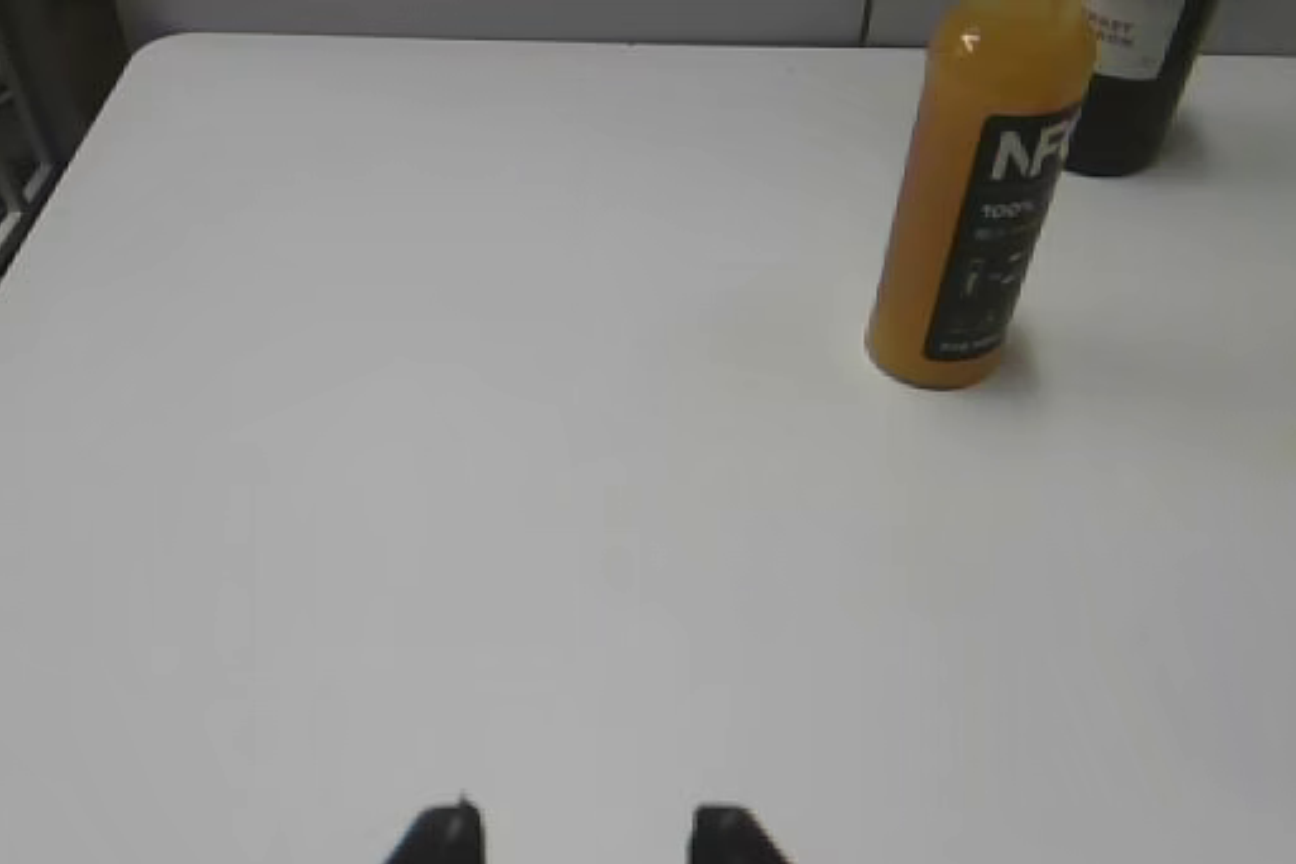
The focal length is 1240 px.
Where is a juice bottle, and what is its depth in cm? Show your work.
Location: (984, 200)
Edge pixels: (903, 173), (1049, 205)
Span in pixels = √((1049 − 903)² + (205 − 173)²) = 149 px
Physical span ≈ 5.2 cm
Distance = focal length × physical span / span in pixels = 1240 × 5.2 / 149 = 43.3 cm
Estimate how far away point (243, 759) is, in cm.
40.1
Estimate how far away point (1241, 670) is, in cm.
40.7
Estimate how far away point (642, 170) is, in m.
0.622
